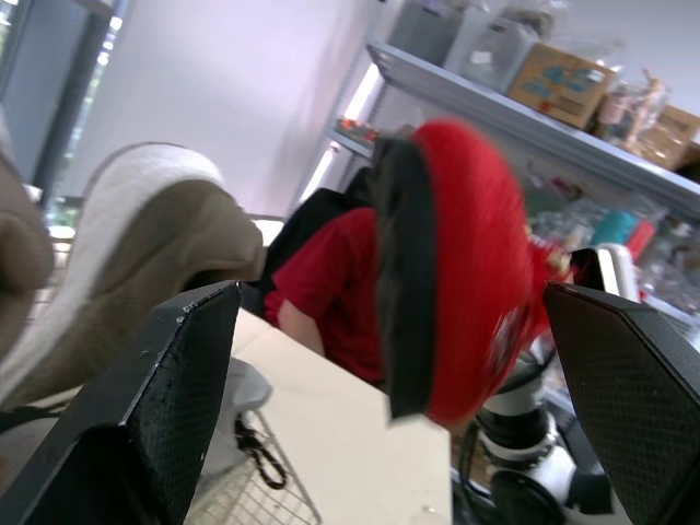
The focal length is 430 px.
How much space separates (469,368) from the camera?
0.313ft

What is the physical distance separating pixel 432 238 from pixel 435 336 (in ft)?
0.070

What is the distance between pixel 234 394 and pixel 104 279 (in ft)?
0.330

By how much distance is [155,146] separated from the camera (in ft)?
0.883

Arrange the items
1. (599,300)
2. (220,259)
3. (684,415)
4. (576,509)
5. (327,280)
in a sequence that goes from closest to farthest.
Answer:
(684,415) → (599,300) → (220,259) → (576,509) → (327,280)

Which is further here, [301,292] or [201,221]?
[301,292]

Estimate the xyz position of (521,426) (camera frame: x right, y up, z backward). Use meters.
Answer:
(0.125, -0.122, -0.321)

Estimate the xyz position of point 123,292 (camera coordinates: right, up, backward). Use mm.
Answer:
(-129, -17, -240)

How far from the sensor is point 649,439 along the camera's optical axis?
6.6cm

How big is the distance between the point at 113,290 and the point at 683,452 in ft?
0.839

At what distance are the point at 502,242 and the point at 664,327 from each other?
1.36 inches

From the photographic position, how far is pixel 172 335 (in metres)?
0.068

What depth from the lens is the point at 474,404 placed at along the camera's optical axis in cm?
10.2

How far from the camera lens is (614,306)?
0.079 m

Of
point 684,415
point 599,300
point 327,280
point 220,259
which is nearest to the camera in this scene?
point 684,415

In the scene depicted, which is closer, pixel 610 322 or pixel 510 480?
pixel 610 322

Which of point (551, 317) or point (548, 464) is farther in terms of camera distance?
point (548, 464)

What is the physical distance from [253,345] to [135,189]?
0.485 m

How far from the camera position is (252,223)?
0.839 ft

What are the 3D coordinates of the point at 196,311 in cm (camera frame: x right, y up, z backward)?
(-2.8, -0.9, -7.7)

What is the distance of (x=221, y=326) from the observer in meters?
0.088

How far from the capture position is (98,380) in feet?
0.202

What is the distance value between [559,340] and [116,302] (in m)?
0.229
